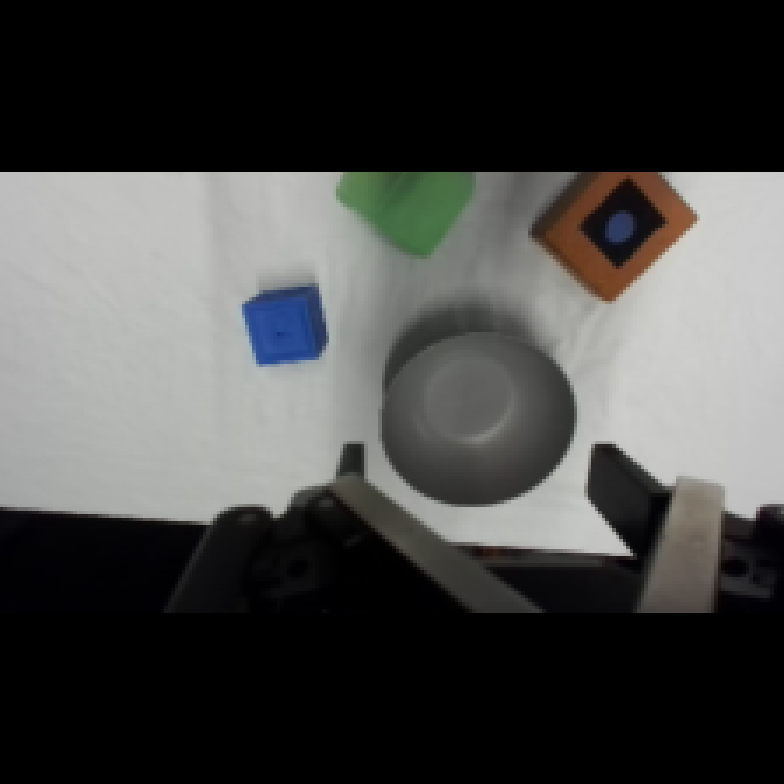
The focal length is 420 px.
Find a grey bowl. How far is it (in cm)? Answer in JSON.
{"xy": [477, 418], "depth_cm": 44.5}
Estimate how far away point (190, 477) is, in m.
0.481
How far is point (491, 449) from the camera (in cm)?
45.1
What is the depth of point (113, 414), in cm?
45.2
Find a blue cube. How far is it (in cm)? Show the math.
Pixel: (285, 327)
Opposite edges: (279, 293), (290, 362)
Size in pixels = √((290 − 279)² + (362 − 293)²) = 70 px
Actual size ≈ 6.0 cm
Distance = focal length × actual size / size in pixels = 420 × 6.0 / 70 = 36.0 cm
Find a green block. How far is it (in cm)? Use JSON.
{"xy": [407, 208], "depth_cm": 33.6}
